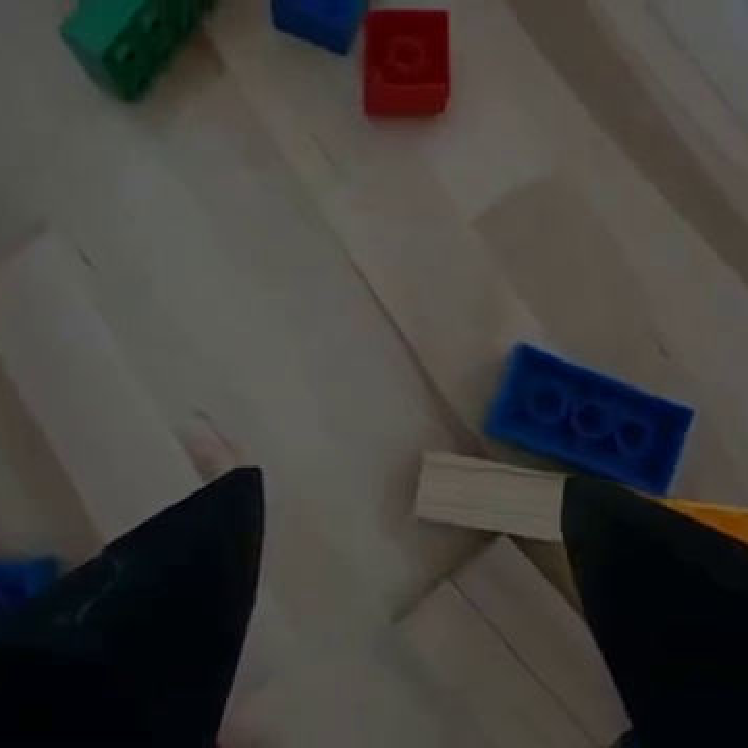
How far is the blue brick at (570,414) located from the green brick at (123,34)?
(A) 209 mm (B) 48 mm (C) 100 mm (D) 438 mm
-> A
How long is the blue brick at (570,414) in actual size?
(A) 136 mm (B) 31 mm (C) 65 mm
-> C
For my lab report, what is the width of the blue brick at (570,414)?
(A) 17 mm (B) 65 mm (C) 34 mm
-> C
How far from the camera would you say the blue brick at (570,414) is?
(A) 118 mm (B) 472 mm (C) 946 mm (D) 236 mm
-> D
